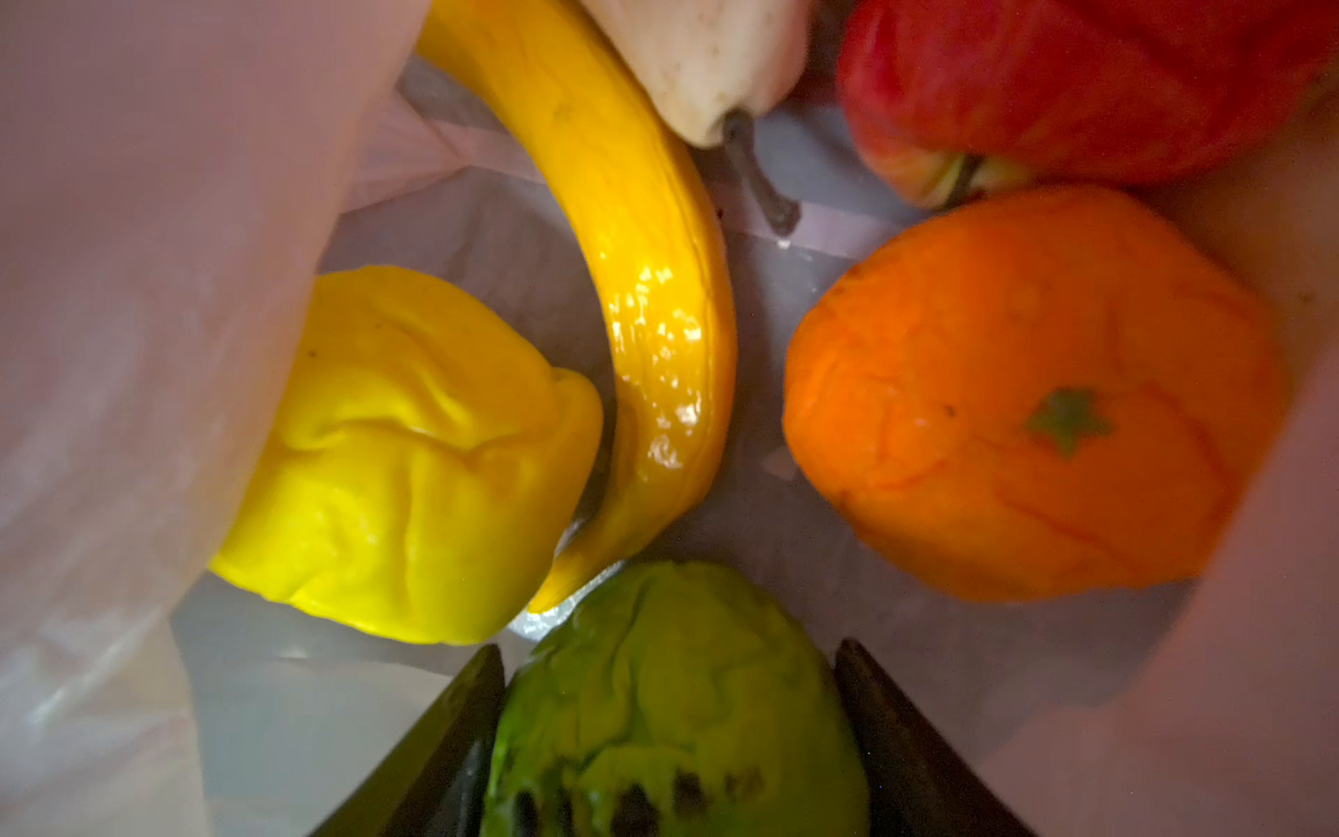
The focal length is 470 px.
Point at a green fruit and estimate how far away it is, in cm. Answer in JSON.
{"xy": [674, 696], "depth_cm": 6.5}
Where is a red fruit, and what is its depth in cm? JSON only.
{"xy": [1072, 79], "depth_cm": 5.6}
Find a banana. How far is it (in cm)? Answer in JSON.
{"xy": [653, 290], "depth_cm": 9.1}
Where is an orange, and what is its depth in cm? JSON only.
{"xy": [1029, 391], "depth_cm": 6.3}
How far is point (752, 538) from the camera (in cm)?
11.8
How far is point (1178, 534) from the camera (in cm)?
6.3
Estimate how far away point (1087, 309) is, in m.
0.062
